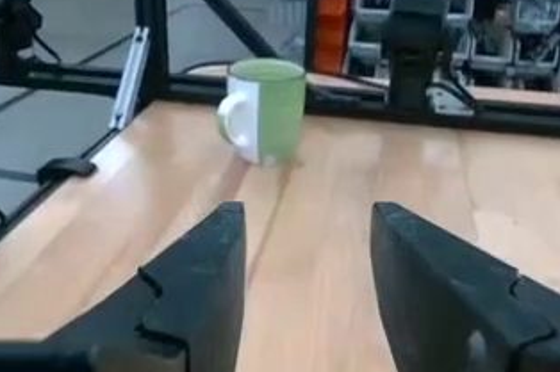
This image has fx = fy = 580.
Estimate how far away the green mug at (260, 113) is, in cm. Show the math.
Physical size ≈ 11.8 cm
Edges: (253, 163), (268, 59)
Size in the image = √((268 - 253)² + (163 - 59)²) = 105 px
Distance = focal length × physical size / size in the image = 580 × 11.8 / 105 = 65.2 cm
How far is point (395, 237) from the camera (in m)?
0.09
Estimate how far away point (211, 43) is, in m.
3.48
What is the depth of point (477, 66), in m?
2.24
